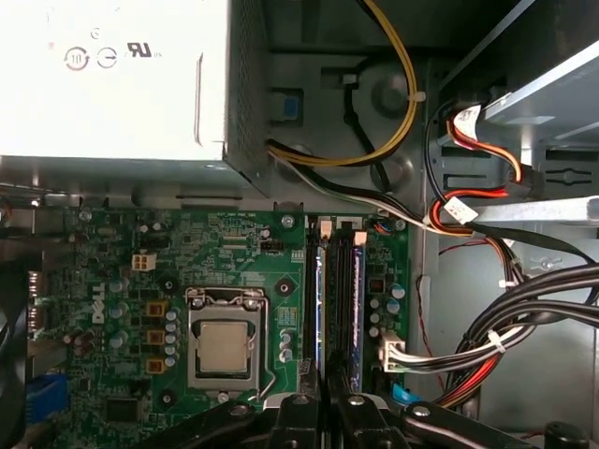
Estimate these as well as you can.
How far into the scene is the processor socket @ column 225, row 346, counting from the camera?
Options: 67.5 cm | 114.6 cm | 23.4 cm | 39.8 cm
=> 23.4 cm
Out of the power supply @ column 112, row 84 and the surface at column 314, row 306, which is closer in?
Options: the surface at column 314, row 306 | the power supply @ column 112, row 84
=> the power supply @ column 112, row 84
So how far away from us is the surface at column 26, row 202 in this picture?
Options: 14.4 cm | 33.7 cm | 22.0 cm | 9.4 cm
=> 22.0 cm
Estimate the distance between the camera and the surface at column 261, row 113.
Options: 4.0 cm | 8.7 cm | 1.8 cm | 19.2 cm
=> 19.2 cm
Estimate how far from the lens the surface at column 471, row 252 is.
Options: 6.0 cm | 25.4 cm | 12.4 cm | 2.9 cm
=> 25.4 cm
How far does the surface at column 240, row 194 lie from the point of view of this shot?
Options: 40.8 cm | 22.3 cm
=> 22.3 cm
Let me know whether the surface at column 249, row 137 is farther from the camera than 8 cm.
Options: No | Yes
=> Yes
Estimate how far from the lens the surface at column 542, row 36 is.
Options: 7.1 cm | 53.0 cm | 13.9 cm | 27.2 cm
=> 13.9 cm
